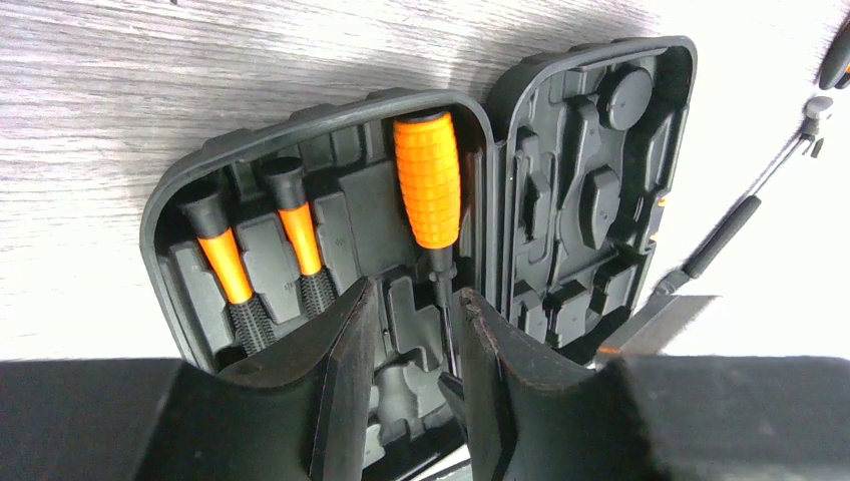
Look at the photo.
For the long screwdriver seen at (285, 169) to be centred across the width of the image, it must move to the right.
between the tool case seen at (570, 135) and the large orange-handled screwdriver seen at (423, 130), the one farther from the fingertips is the tool case.
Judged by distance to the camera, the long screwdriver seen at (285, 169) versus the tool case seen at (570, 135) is closer.
